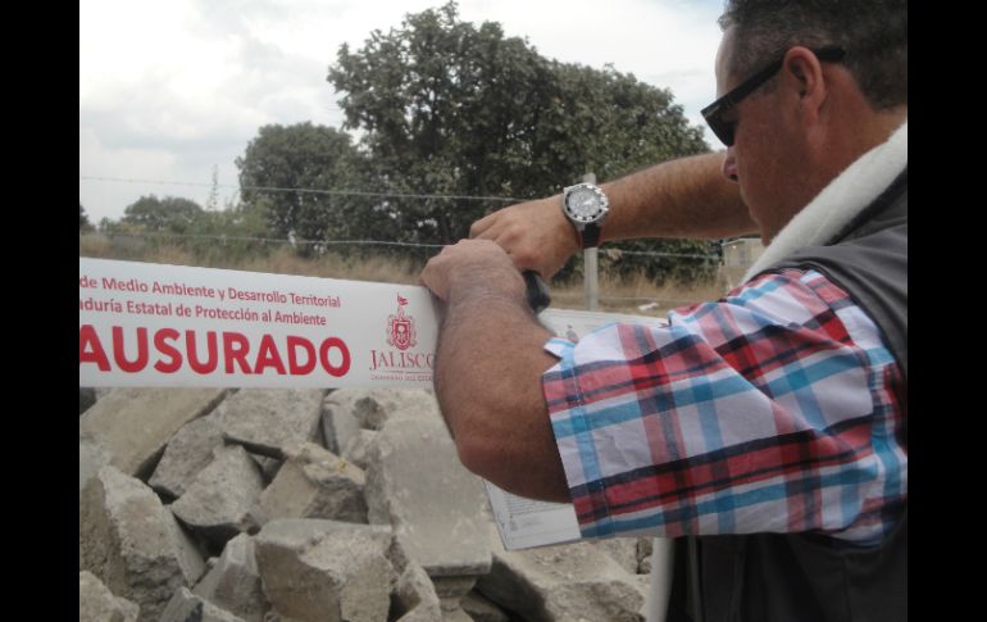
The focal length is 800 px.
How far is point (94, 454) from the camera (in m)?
3.93
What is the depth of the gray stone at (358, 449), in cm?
416.8
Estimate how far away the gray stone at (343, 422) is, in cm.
451.2
